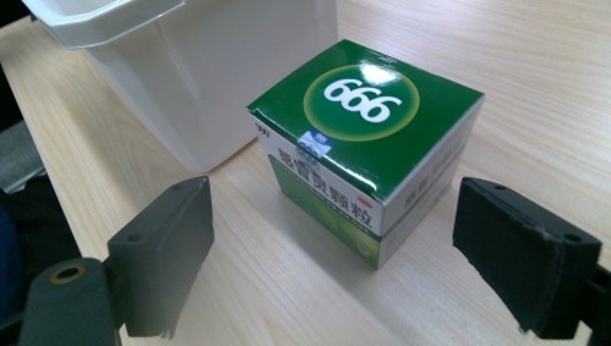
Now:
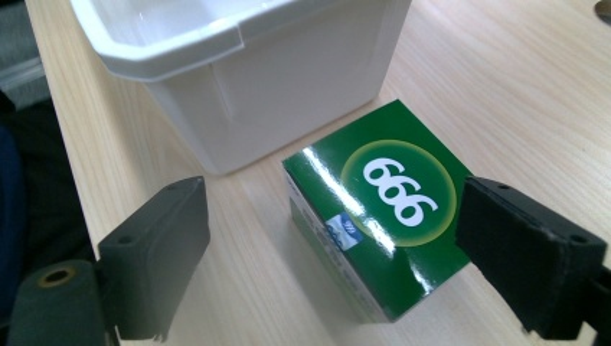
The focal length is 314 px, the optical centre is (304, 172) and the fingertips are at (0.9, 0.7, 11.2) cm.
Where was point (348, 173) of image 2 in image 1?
[310, 99]
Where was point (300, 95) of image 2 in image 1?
[258, 70]
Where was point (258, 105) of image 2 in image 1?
[220, 80]
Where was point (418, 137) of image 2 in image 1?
[368, 58]
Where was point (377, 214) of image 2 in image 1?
[344, 120]
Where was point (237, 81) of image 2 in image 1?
[190, 49]
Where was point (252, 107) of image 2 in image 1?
[215, 82]
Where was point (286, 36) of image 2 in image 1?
out of view
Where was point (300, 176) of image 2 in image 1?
[267, 113]
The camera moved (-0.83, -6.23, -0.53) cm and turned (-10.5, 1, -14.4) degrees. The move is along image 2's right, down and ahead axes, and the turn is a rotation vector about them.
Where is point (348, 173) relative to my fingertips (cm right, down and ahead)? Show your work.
Same point in image 1: (310, 99)
Lens distortion: small
With the camera's turn undone = (310, 99) rotated by (10.5, -1, 14.4) degrees = (331, 39)
Disparity in y = 39 - 173 = -134 px
Pixels from centre = 39 - 172 = -133 px
Depth = (focal length * move down - pixels from centre * move ahead) / disparity = (314 * (-6.23) - (-133) * (-0.53)) / (-134) = (-1956.22 - 70.49) / (-134) = -2026.71 / (-134) = 15.1 cm
Right of the camera = (x - centre x) * depth / focal length = (348 - 304) * 15.1 / 314 = 2.1 cm
Down from the camera = (y - centre y) * depth / focal length = (173 - 172) * 15.1 / 314 = 0.0 cm
Offset = (right, down, depth) - fingertips = (2.1, 0.0, 15.1) - (0.9, 0.7, 11.2) = (1.2, -0.7, 3.9) cm
Between the fingers? no
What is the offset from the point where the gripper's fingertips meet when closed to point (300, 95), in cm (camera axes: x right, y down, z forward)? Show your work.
Same point in image 1: (258, 70)
Lens distortion: small
With the camera's turn undone = (258, 70) rotated by (10.5, -1, 14.4) degrees = (285, -8)
Disparity in y = -8 - 95 = -103 px
Pixels from centre = -8 - 172 = -180 px
Depth = (focal length * move down - pixels from centre * move ahead) / disparity = (314 * (-6.23) - (-180) * (-0.53)) / (-103) = (-1956.22 - 95.4) / (-103) = -2051.62 / (-103) = 19.9 cm
Right of the camera = (x - centre x) * depth / focal length = (300 - 304) * 19.9 / 314 = -0.3 cm
Down from the camera = (y - centre y) * depth / focal length = (95 - 172) * 19.9 / 314 = -4.9 cm
Offset = (right, down, depth) - fingertips = (-0.3, -4.9, 19.9) - (0.9, 0.7, 11.2) = (-1.2, -5.6, 8.7) cm
Between the fingers? no
